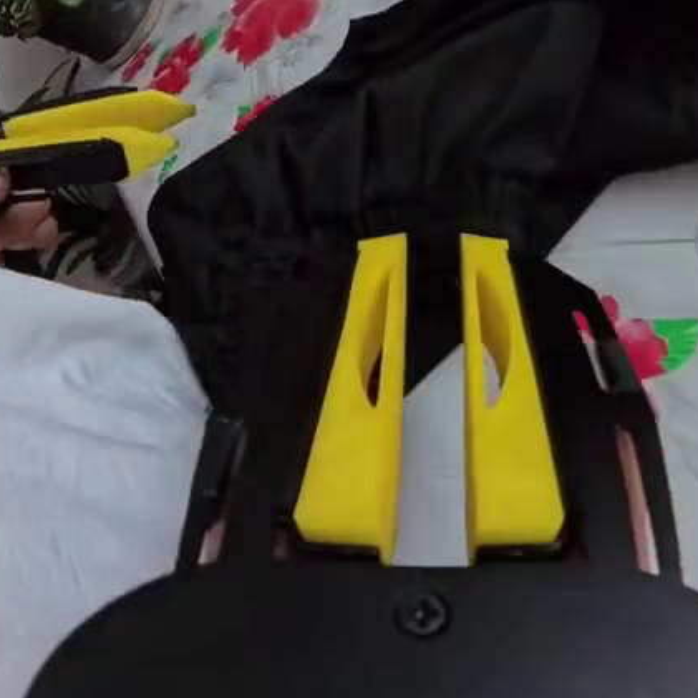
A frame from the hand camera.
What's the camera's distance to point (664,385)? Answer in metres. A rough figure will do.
approx. 0.20 metres
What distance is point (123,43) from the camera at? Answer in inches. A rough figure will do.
approx. 26 inches
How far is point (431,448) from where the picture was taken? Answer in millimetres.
approx. 260 millimetres
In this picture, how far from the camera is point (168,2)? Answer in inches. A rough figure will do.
approx. 26 inches
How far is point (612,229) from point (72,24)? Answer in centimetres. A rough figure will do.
approx. 85 centimetres
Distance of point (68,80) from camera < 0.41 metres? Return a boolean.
false
